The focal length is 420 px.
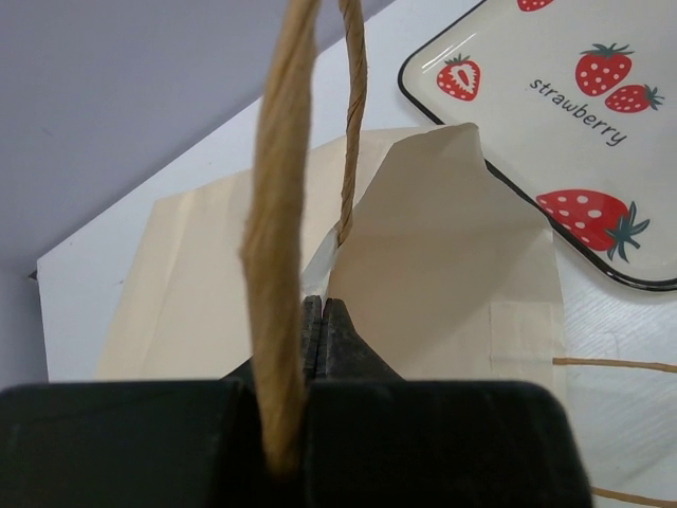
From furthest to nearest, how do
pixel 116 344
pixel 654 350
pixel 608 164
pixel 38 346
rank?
pixel 38 346
pixel 116 344
pixel 608 164
pixel 654 350

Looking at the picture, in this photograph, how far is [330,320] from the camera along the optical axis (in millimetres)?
117

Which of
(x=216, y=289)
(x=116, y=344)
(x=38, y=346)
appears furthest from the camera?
(x=38, y=346)

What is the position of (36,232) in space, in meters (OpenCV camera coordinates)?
(-0.426, -0.039, 0.572)

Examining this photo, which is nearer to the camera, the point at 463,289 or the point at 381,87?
the point at 463,289

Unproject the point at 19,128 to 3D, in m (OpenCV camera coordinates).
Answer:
(-0.365, -0.149, 0.464)

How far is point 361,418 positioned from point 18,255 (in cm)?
72.1

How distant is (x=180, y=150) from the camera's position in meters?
0.581

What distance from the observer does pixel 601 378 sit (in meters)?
0.300

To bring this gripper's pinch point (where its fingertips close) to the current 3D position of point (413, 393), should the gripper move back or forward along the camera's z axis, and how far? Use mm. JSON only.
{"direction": "back", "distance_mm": 115}

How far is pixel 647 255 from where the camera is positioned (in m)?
0.319

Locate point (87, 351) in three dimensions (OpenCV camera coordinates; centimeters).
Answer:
(-30.4, 11.0, 49.0)

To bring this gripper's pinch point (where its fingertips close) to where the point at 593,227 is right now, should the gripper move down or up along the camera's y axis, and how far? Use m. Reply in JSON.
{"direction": "up", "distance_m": 0.044}

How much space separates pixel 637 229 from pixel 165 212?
0.511m

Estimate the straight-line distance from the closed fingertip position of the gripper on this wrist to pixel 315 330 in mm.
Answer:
41

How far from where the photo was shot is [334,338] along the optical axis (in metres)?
0.102

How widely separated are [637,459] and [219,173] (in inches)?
19.74

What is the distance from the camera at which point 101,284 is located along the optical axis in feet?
1.732

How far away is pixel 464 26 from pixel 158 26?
0.347 m

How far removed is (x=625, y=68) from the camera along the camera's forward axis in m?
0.388

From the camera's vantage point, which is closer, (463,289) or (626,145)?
(463,289)

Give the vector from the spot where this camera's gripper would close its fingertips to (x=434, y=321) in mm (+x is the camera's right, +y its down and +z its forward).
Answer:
(75, 29, 158)

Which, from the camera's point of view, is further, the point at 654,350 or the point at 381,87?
the point at 381,87

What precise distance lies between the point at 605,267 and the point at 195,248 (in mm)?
399

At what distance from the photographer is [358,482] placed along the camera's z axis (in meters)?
0.030

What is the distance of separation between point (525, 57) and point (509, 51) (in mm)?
20

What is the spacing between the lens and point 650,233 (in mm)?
325
